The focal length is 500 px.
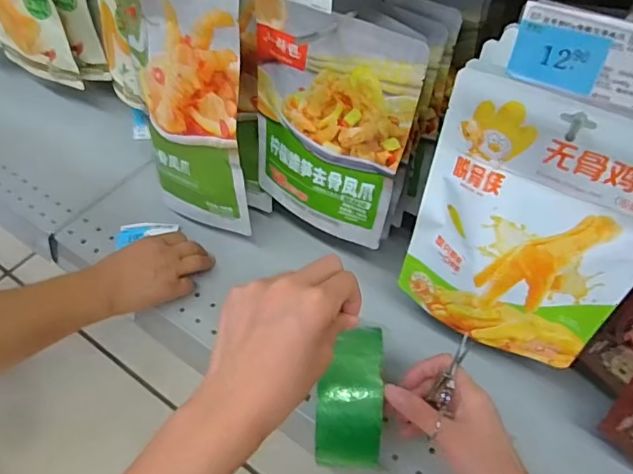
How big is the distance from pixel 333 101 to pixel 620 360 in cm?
34.4

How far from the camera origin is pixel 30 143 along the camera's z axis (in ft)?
2.535

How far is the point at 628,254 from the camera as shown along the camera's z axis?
14.57 inches

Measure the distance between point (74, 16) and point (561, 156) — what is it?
677mm

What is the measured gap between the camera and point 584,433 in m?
0.503

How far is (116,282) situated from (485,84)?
0.382m

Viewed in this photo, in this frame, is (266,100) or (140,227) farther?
(140,227)

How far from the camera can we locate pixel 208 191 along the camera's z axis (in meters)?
0.580

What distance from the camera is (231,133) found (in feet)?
1.656

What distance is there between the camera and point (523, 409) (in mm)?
516

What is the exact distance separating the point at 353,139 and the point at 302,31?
106mm

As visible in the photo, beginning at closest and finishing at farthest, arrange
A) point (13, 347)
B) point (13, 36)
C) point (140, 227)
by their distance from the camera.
point (13, 347), point (140, 227), point (13, 36)

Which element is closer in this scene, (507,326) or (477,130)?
(477,130)

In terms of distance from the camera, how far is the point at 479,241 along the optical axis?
1.377 ft

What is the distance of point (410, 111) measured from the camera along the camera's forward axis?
1.426 ft

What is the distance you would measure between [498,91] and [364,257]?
1.076ft

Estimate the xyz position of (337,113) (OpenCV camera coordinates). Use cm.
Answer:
(1.8, -11.5, 46.4)

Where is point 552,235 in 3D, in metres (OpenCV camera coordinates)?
(0.177, -0.002, 0.389)

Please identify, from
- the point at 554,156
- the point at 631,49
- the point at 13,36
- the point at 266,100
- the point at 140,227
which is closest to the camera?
the point at 631,49

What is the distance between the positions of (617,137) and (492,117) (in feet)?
0.261

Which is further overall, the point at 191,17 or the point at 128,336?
the point at 128,336

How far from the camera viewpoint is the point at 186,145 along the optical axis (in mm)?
565

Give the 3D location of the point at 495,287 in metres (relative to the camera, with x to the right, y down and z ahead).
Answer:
(0.150, 0.042, 0.436)
